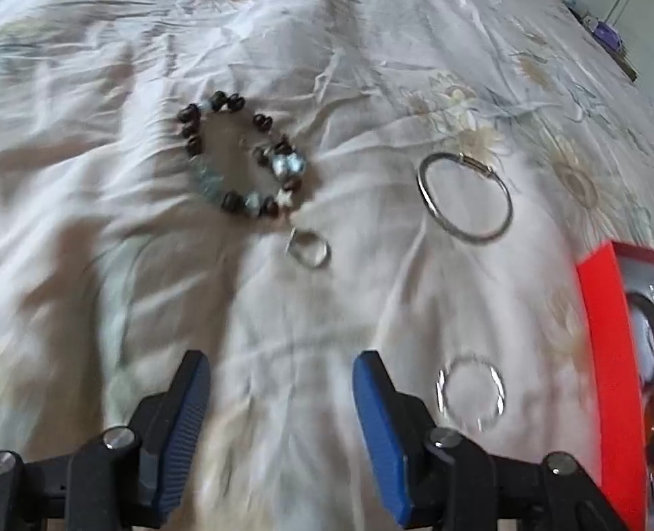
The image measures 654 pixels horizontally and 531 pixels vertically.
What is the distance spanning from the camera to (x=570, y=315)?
225mm

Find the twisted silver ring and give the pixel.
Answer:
(471, 390)

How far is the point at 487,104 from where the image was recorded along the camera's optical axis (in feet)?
1.015

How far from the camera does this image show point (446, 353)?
198 mm

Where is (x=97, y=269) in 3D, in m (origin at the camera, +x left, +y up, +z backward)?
(0.091, -0.002, -0.144)

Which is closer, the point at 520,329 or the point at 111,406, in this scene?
the point at 111,406

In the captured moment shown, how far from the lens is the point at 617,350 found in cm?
20.4

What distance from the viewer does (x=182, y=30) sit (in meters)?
0.252

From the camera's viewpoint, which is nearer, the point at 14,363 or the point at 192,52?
the point at 14,363

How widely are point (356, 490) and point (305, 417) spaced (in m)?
0.039

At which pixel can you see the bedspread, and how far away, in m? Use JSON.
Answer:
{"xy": [23, 140], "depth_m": 0.160}

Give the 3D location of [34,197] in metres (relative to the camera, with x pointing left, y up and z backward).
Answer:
(0.135, 0.031, -0.152)

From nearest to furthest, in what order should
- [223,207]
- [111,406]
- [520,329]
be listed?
[111,406] < [223,207] < [520,329]

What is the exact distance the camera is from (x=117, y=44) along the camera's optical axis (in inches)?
8.62

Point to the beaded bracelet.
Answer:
[244, 159]

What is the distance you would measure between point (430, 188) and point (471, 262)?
0.176 feet

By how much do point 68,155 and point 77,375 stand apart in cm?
11.1

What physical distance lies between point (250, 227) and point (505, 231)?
0.166 meters

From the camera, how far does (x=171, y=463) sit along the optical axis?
0.254 feet

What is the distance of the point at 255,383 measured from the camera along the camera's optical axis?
162 mm
